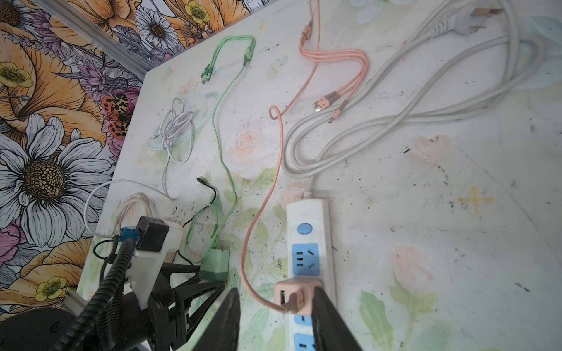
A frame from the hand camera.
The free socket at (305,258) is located 151 mm from the end effector's fingertips.
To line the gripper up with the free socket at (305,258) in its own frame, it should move 38 mm right and 93 mm down.
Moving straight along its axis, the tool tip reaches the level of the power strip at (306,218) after 142 mm.
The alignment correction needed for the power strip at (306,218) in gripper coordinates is 42 mm right and 60 mm down.
